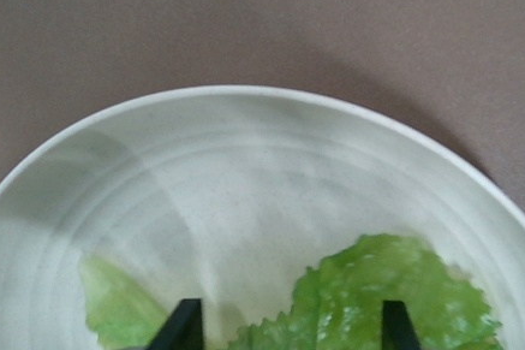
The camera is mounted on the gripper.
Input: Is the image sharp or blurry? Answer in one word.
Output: Blurry
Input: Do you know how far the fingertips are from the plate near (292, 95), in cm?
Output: 8.6
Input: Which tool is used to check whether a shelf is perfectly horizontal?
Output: A spirit level
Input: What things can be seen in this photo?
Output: There are pieces of green lettuce, a pale plate, a brownish-grey surface and two dark gripper tips.
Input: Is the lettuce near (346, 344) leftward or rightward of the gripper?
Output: right
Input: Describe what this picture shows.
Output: A robot gripper is held over a pale round plate with pieces of green lettuce on it, resting on a brownish-grey surface.
